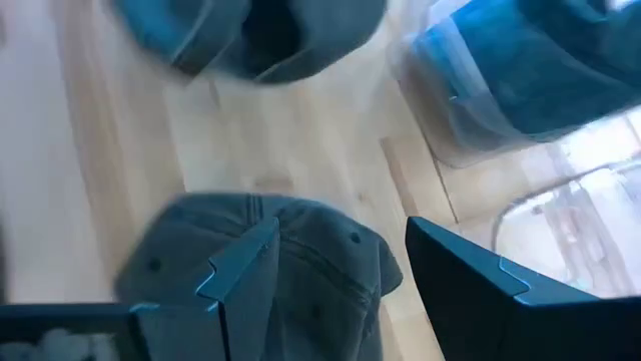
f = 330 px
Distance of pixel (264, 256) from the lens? 8.4 centimetres
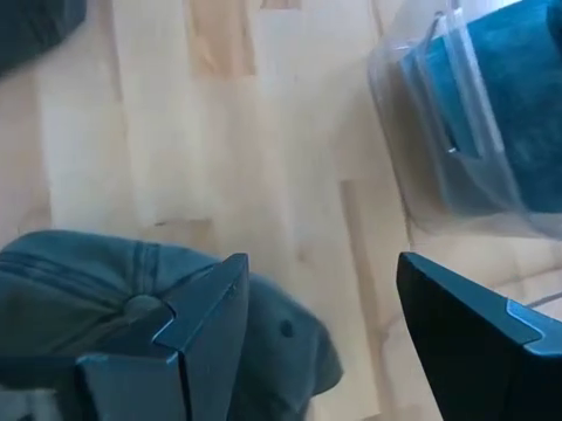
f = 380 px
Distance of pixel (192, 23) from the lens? 25.3 centimetres
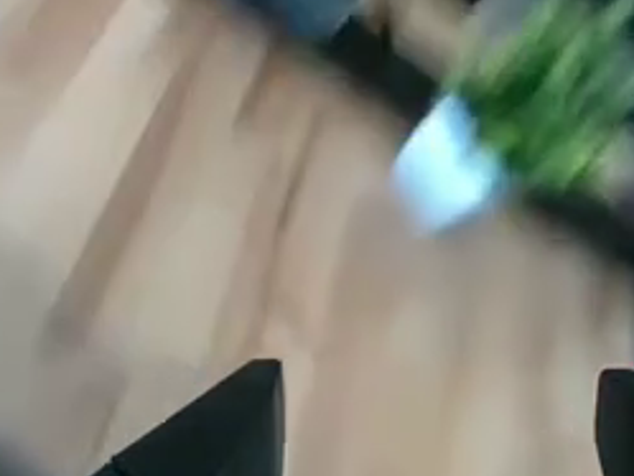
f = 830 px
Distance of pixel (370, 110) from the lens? 57.5 centimetres
